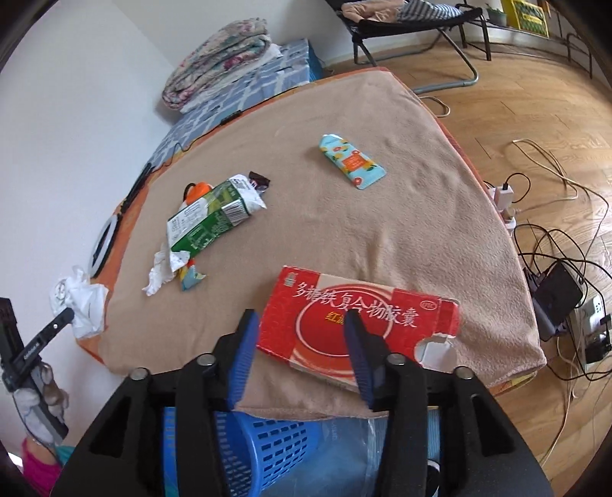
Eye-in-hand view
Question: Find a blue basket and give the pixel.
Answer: 249,443

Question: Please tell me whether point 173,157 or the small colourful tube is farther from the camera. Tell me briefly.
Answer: It would be point 173,157.

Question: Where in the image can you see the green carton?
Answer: 206,218

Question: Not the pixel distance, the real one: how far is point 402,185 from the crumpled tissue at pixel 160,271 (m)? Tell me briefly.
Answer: Just about 0.323 metres.

